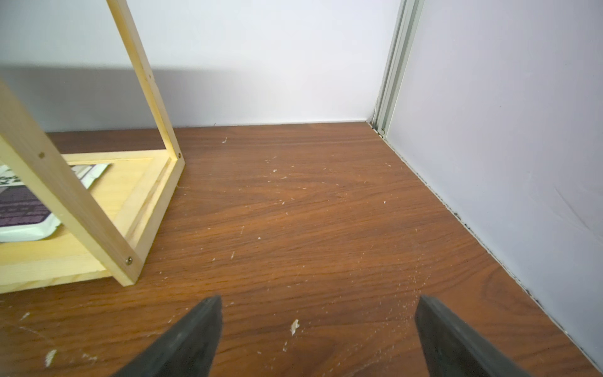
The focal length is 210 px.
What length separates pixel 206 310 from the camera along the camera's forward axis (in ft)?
0.271

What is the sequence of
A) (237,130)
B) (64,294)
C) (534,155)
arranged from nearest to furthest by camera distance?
(64,294)
(534,155)
(237,130)

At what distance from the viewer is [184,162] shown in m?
0.320

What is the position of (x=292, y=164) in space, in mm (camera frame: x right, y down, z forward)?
(-27, -39, 347)

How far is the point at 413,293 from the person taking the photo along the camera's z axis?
19.5 cm

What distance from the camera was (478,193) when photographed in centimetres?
29.4

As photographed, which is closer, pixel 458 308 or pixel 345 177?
pixel 458 308

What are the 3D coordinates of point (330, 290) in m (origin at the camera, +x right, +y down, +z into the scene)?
(0.020, 0.085, 0.193)

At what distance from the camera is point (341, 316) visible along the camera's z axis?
0.578ft

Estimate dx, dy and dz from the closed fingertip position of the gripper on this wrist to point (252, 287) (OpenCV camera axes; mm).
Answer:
(-52, 31, 94)

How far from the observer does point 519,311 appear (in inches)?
7.46

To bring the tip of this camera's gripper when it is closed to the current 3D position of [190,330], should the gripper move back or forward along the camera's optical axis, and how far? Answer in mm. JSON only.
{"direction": "back", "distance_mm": 23}

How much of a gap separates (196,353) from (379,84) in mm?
492

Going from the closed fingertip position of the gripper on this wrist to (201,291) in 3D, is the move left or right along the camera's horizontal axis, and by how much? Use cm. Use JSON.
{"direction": "left", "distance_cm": 9.4}

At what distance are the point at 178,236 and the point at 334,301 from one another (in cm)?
17.3

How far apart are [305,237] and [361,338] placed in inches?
4.03

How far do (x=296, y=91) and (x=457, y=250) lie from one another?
1.194ft

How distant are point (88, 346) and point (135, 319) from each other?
0.090 ft

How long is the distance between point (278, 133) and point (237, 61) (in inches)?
5.37

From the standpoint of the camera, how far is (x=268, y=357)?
15.2 centimetres

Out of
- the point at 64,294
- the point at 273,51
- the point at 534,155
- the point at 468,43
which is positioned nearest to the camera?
the point at 64,294

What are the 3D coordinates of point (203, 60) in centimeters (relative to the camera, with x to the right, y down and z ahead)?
(-18.1, -20.8, 36.3)

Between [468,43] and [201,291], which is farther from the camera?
[468,43]

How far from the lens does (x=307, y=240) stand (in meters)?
0.233

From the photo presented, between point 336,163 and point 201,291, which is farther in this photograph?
point 336,163

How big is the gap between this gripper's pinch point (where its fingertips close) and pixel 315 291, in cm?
10.2

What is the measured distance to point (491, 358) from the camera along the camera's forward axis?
0.203 ft
